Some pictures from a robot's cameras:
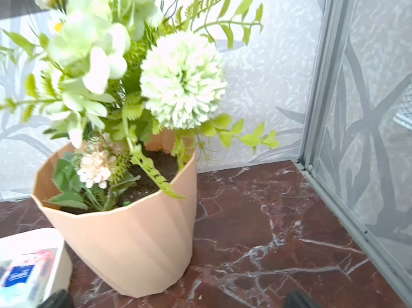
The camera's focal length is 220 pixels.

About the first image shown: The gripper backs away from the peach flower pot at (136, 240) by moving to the right.
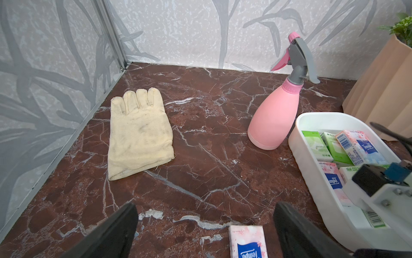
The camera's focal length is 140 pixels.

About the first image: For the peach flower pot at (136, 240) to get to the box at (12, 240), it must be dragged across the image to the left.
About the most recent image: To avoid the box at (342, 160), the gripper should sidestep left.
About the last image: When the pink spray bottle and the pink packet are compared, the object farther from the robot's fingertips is the pink packet.
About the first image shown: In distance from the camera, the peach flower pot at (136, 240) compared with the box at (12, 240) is closer.
